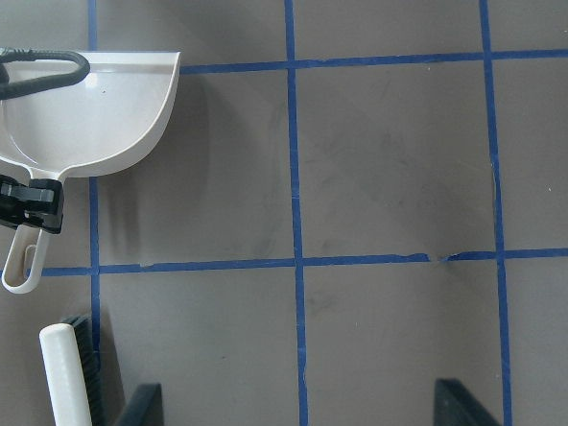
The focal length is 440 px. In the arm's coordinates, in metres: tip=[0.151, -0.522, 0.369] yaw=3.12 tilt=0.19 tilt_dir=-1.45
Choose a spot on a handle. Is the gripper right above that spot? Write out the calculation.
Handle: pixel (29, 245)
Spot straight below the gripper: (283, 309)
Offset right in the picture ≈ -0.244 m
Offset up in the picture ≈ 0.074 m
Picture right, in the arm's axes = (cos(yaw), sin(yaw)) = (cos(3.12), sin(3.12)) = (-1.000, 0.022)
Picture up, in the arm's axes = (-sin(yaw), cos(yaw)) = (-0.022, -1.000)
Move = offset right · picture right + offset up · picture up = -0.244 · (-1.000, 0.022) + 0.074 · (-0.022, -1.000) = (0.242, -0.079) m
Goal = tip + move = (0.151, -0.522) + (0.242, -0.079) = (0.393, -0.601) m
Distance to move = √(0.242² + (-0.079)²) = 0.255 m
Lined up (within 0.02 m)? 0.255 ≥ 0.02, so no
